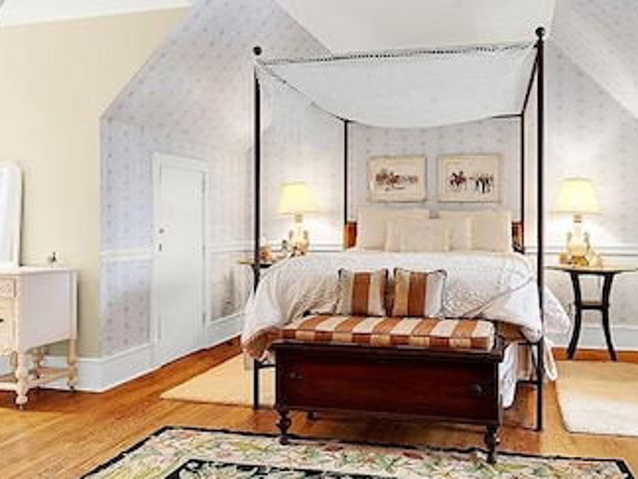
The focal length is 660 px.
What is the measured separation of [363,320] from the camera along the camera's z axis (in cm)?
358

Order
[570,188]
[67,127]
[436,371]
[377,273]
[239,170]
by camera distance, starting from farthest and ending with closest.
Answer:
[239,170] > [570,188] > [67,127] > [377,273] > [436,371]

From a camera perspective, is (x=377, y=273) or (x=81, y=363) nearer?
(x=377, y=273)

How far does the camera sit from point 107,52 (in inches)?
176

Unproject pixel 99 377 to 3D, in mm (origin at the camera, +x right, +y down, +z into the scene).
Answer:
(-1485, 934, 4644)

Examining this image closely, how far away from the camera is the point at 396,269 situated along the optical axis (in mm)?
3903

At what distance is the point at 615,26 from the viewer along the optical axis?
4139mm

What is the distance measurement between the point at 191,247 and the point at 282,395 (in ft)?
8.68

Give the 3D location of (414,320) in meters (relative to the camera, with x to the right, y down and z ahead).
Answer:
(0.53, 0.44, 3.56)

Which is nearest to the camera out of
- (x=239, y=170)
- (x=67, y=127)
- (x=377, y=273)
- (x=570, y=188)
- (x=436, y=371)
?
(x=436, y=371)

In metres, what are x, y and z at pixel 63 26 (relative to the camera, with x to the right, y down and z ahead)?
(-1.74, -1.46, 4.59)

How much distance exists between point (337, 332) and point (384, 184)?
320 centimetres

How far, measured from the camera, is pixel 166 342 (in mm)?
5447

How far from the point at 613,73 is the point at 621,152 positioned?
0.98m

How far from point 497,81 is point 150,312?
3.15 metres

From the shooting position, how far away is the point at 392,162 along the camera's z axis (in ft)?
20.8

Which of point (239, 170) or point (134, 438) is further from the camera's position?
point (239, 170)

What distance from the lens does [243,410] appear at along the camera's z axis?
159 inches

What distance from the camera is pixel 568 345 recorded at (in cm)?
564

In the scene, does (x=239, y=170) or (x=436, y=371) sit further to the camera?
(x=239, y=170)

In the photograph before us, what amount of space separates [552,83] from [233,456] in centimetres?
438

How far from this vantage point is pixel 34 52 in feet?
15.4

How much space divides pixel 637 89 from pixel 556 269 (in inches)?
60.5
